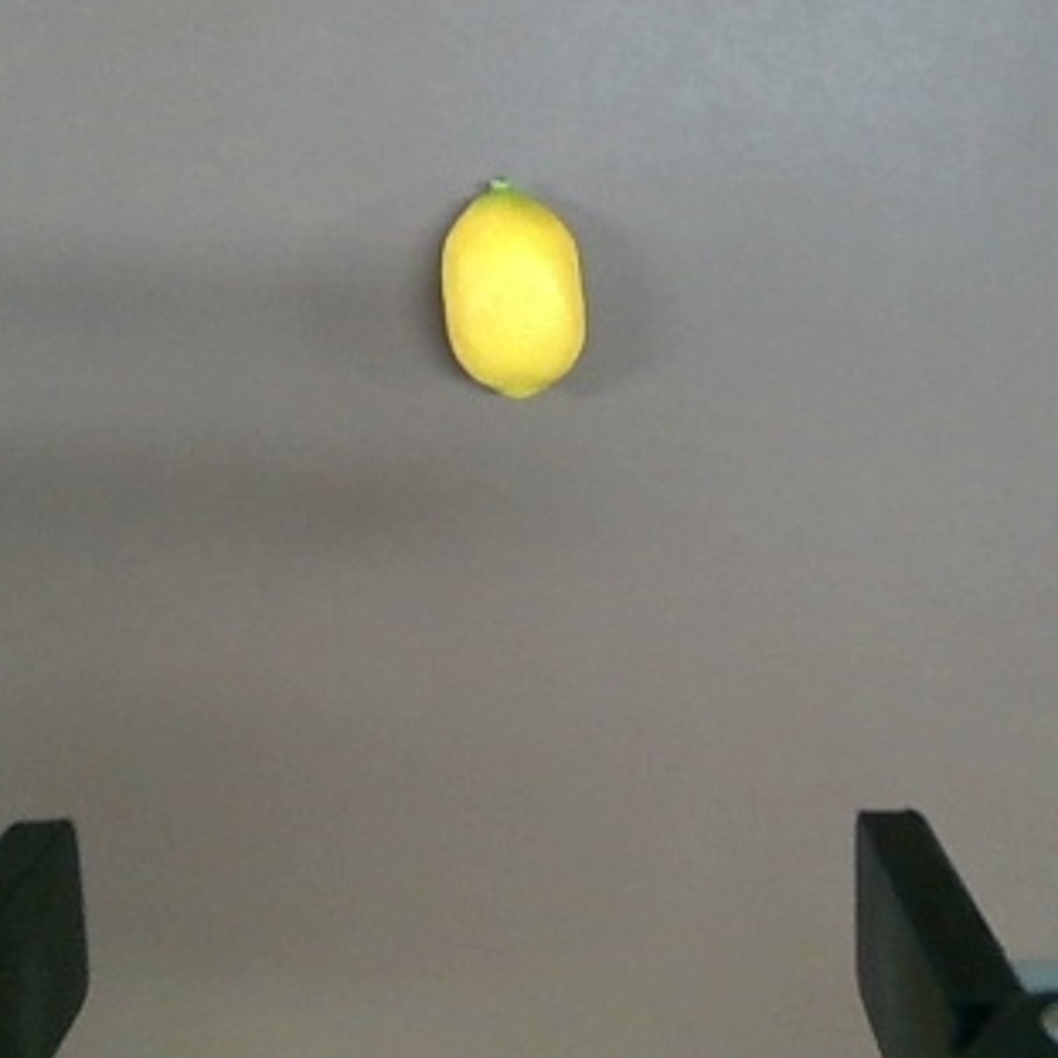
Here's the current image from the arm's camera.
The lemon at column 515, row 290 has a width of 6.1 cm.
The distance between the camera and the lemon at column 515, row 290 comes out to 53.9 cm.
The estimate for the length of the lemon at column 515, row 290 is 9.0 cm.
